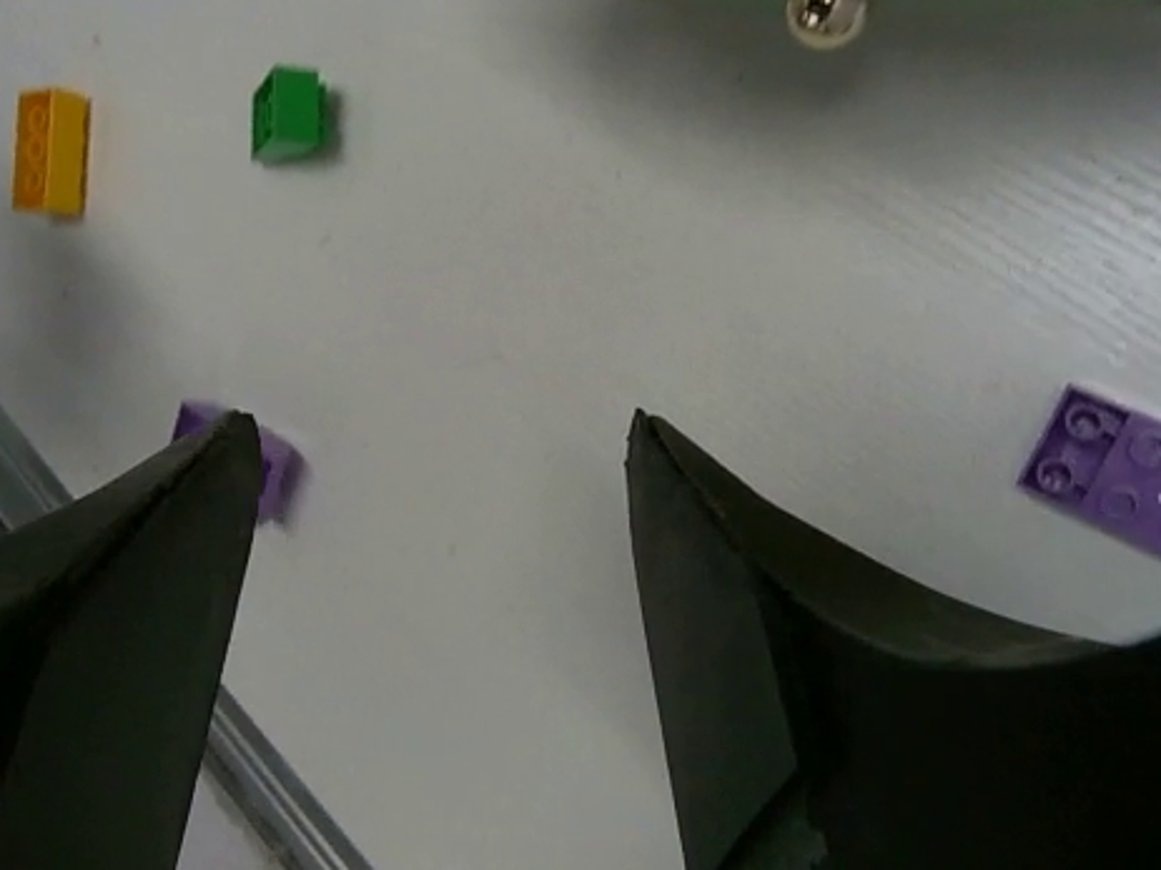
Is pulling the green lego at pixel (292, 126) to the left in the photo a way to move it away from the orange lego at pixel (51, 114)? no
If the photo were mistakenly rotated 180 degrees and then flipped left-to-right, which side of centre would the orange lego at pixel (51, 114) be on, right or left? left
